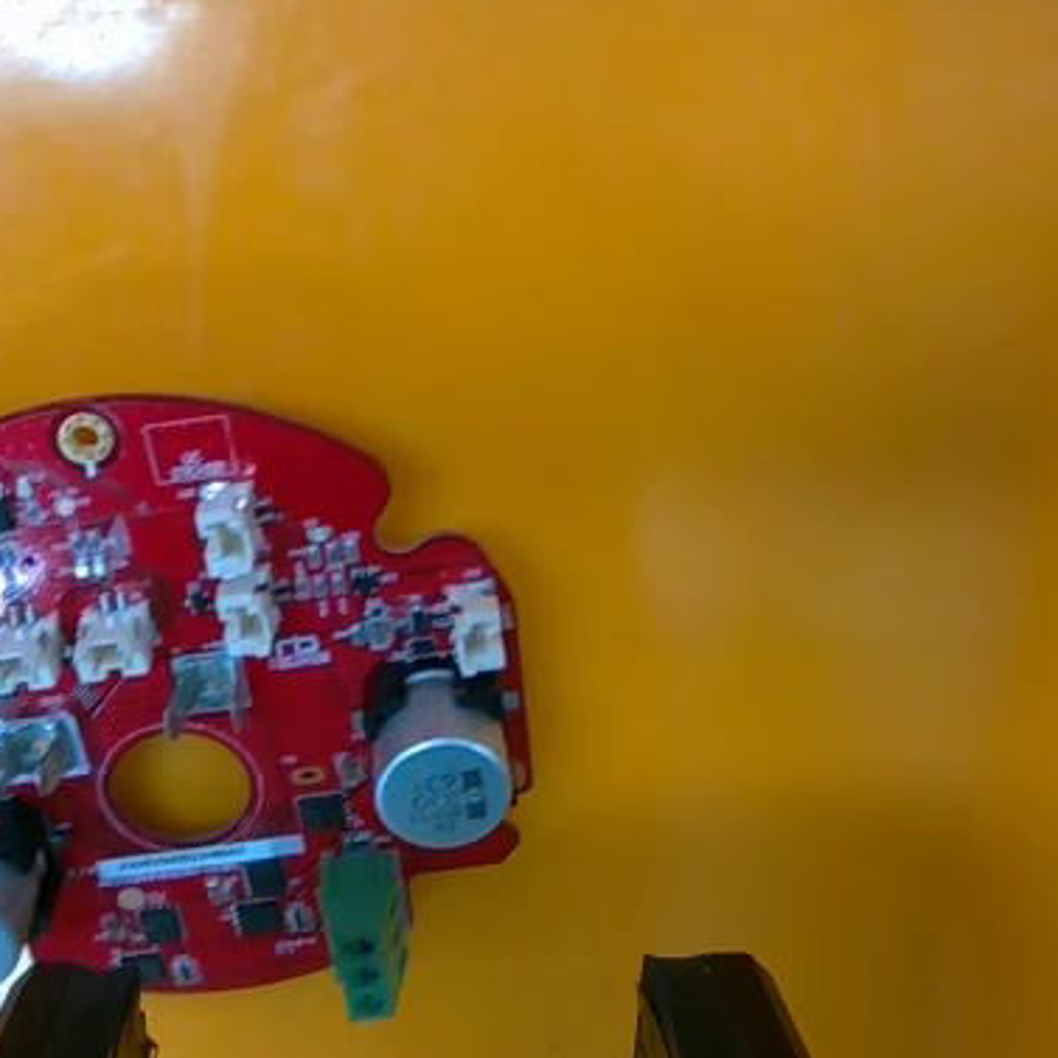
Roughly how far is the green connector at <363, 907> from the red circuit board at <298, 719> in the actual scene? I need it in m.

approx 0.027 m

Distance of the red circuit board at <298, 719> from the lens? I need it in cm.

That's 14.1 cm.

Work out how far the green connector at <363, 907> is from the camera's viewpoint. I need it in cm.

Around 14.4 cm.

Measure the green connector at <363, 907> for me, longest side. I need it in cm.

I'd put the green connector at <363, 907> at 2.1 cm.

